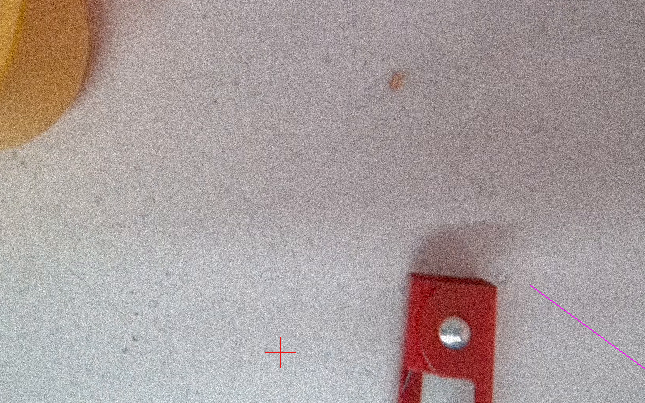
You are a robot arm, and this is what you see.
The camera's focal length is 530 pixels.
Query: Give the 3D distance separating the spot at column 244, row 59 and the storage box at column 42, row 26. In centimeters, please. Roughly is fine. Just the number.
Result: 8
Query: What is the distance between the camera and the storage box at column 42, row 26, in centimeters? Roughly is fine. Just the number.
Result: 16
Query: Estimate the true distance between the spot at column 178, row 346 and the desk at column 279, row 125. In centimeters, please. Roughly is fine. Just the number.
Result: 9
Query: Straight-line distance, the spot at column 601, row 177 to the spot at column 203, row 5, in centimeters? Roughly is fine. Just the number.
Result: 16
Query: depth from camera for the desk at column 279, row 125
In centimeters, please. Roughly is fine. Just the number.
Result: 21
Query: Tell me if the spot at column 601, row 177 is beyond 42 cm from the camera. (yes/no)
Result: No
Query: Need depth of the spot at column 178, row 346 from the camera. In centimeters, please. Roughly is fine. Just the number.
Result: 21
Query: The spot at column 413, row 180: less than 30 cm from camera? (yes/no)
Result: Yes
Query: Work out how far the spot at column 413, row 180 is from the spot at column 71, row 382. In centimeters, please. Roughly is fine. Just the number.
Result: 16
